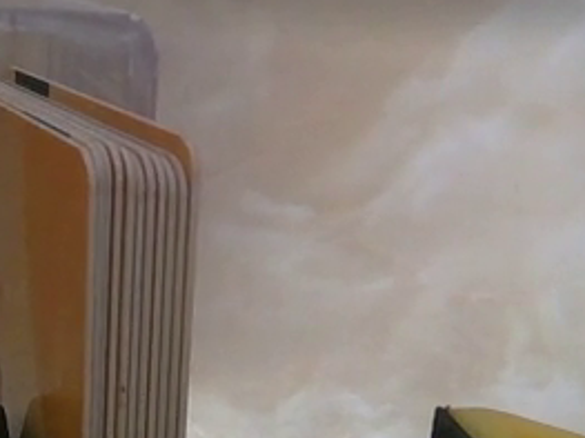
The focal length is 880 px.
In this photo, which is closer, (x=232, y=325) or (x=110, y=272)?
(x=110, y=272)

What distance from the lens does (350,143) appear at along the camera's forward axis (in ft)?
0.510

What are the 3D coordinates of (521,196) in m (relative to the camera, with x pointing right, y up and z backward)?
(0.041, 0.004, -0.163)

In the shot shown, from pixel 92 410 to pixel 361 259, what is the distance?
0.294 feet

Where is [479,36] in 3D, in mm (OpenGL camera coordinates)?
(32, 32, -153)

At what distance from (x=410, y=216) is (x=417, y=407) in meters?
0.038

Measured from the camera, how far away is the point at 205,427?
0.167m

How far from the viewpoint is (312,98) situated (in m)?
0.152

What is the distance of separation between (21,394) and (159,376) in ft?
0.077

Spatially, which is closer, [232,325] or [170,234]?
[170,234]

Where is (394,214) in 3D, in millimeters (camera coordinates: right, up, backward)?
(18, 1, -160)

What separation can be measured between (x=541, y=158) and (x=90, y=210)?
108 millimetres

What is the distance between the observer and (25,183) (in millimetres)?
91

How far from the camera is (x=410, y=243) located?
0.162 meters

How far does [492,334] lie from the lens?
0.557 feet

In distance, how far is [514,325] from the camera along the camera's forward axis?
6.69 inches

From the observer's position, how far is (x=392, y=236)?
0.161m

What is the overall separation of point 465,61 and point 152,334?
3.72 inches

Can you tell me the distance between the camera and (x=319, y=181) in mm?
157

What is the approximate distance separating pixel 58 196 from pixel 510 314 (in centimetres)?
11.0
